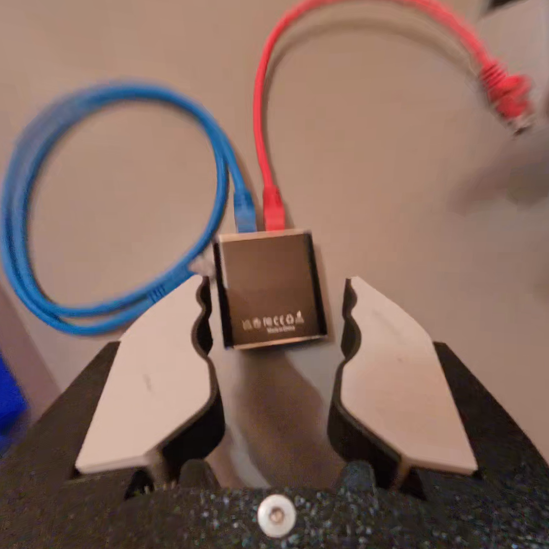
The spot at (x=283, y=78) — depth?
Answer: 21.5 centimeters
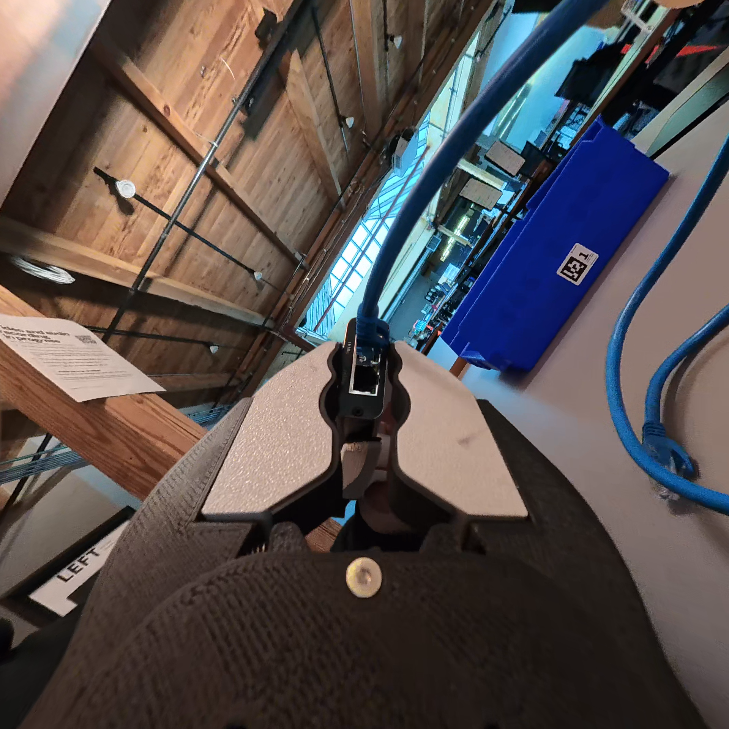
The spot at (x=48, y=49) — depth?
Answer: 107.5 centimeters
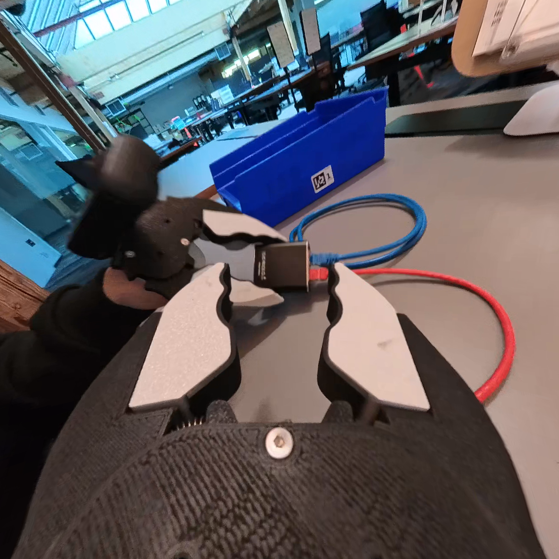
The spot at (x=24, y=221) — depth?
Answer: 404.0 centimeters
